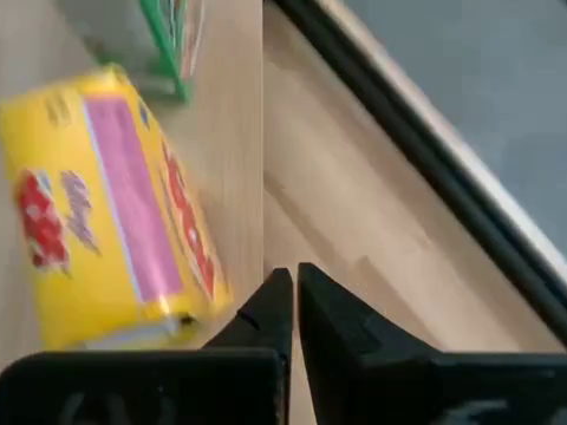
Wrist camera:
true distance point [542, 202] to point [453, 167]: 117 cm.
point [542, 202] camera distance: 123 cm.
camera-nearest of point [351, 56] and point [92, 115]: Point [92, 115].
